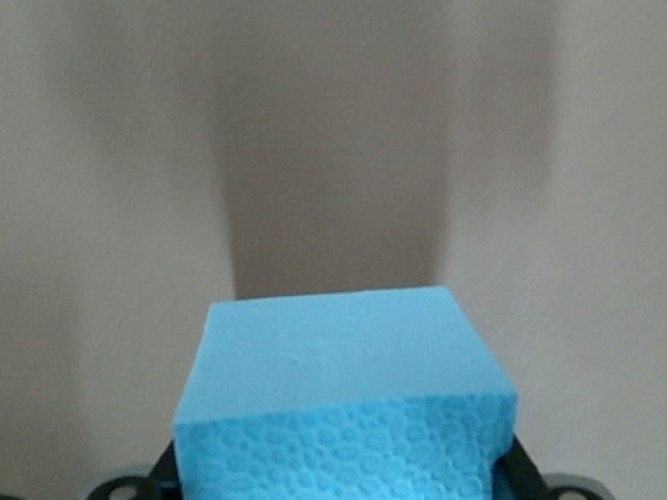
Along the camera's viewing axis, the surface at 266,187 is 0.207 metres out.
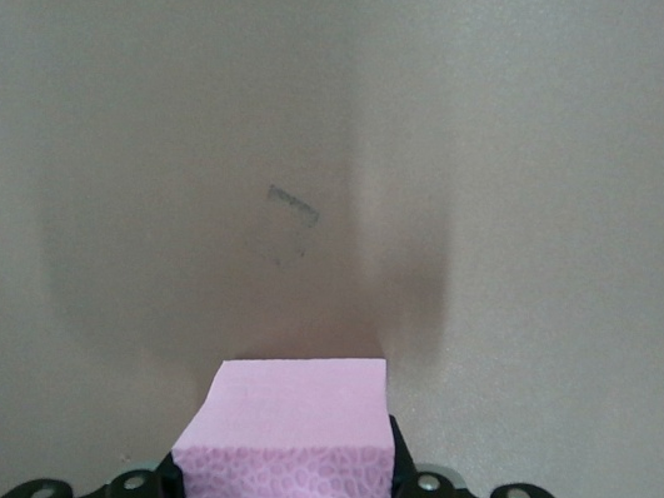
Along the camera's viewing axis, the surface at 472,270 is 0.167 metres out.
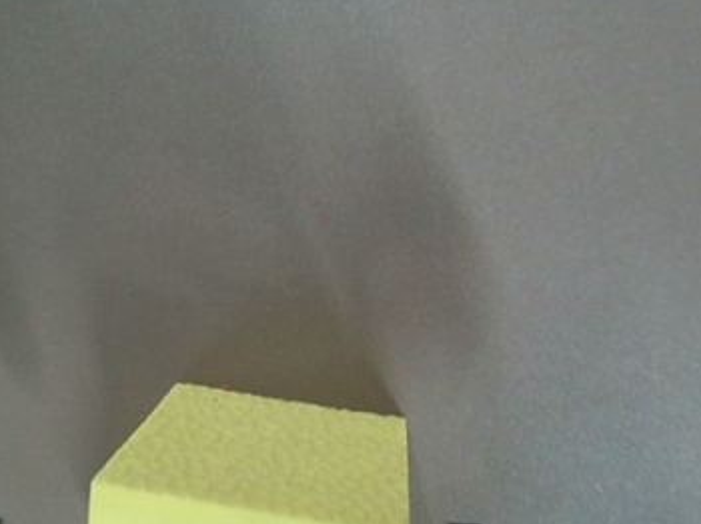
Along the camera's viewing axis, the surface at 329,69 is 0.185 metres out.
